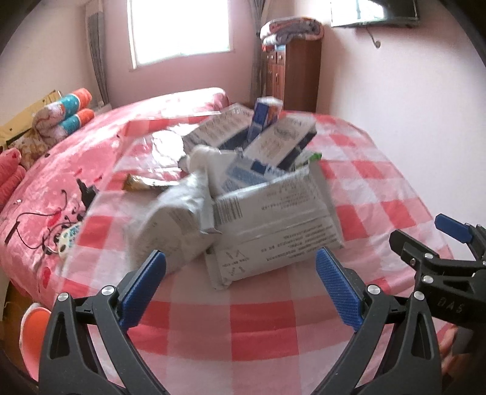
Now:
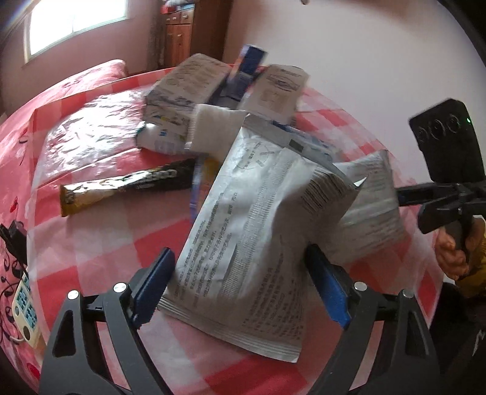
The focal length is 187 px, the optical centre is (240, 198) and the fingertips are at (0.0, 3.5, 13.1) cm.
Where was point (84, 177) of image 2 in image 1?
[143, 175]
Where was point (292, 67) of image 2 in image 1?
[307, 118]
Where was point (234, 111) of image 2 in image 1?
[227, 153]
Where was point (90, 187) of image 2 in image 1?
[143, 180]
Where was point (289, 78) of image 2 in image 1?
[294, 128]
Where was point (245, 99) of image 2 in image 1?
[252, 144]
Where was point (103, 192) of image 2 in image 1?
[146, 185]
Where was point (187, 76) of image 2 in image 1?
[215, 124]
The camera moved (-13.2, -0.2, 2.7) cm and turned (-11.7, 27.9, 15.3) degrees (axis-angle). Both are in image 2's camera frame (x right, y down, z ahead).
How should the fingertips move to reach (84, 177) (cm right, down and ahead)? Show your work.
Same point in image 1: (143, 175)
Lens distortion: too large to triangulate
Depth by eye ≈ 13.9 cm
Right of the camera ≈ -15.8 cm
Down from the camera ≈ -2.1 cm
From the fingertips = (right, down, depth) − fingertips = (-15.8, -2.1, 13.9) − (0.0, 3.5, 13.1) = (-15.8, -5.6, 0.8) cm
Between the fingers? no
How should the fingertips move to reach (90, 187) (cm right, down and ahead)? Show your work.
Same point in image 1: (143, 180)
Lens distortion: large, but it mostly cancels out here
Without the rotation = (143, 180) rotated by (11.7, -27.9, -15.3) degrees = (-47, 178)
Parallax in x = -47 − 90 = -137 px
Pixels from centre = -47 − 240 = -287 px
Depth = (focal length × move right − pixels from centre × move ahead) ÷ parallax = (187 × (-13.2) − (-287) × 2.7) ÷ (-137) = (-2468.4 − (-774.9)) ÷ (-137) = -1693.5 ÷ (-137) = 12.4 cm
Right of the camera ≈ -13.1 cm
Down from the camera ≈ -1.0 cm
From the fingertips = (right, down, depth) − fingertips = (-13.1, -1.0, 12.4) − (0.0, 3.5, 13.1) = (-13.1, -4.5, -0.7) cm
Between the fingers? no
